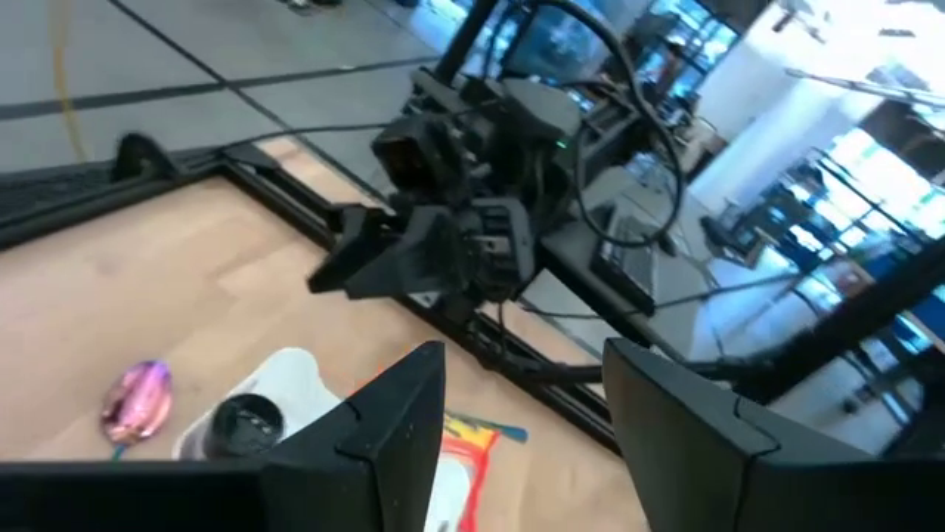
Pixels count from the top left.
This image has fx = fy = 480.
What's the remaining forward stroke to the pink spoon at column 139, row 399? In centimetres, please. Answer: That'd be 20.9 centimetres.
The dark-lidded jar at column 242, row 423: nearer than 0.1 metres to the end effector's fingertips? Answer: No.
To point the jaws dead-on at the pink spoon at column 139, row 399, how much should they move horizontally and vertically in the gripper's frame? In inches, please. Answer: The in-plane displacement from the gripper axis to the pink spoon at column 139, row 399 amounts to 10.6 inches left and 6.3 inches down.
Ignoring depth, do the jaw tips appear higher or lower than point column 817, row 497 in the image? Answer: The jaw tips are higher in the image.
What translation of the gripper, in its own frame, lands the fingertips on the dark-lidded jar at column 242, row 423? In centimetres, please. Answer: Move 15.6 centimetres left, 13.5 centimetres down and 14.9 centimetres forward.
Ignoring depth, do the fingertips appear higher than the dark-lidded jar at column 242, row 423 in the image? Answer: Yes.
